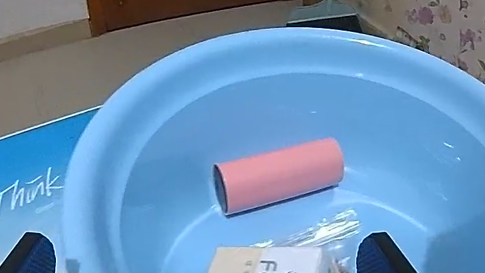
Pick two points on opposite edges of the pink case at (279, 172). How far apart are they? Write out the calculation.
Actual size: about 3.3 cm
Opposite edges: (274, 151), (286, 199)
Apparent size = sqrt((286 - 274)^2 + (199 - 151)^2) = 49 px
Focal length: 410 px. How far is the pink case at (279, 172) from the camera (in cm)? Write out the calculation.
Depth = focal length * actual size / apparent size = 410 * 3.3 / 49 = 27.6 cm
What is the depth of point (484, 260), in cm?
18.7
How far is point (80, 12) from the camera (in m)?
1.504
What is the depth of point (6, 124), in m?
1.194
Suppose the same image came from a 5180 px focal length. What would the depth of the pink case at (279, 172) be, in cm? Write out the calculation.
Depth = focal length * actual size / apparent size = 5180 * 3.3 / 49 = 348.9 cm
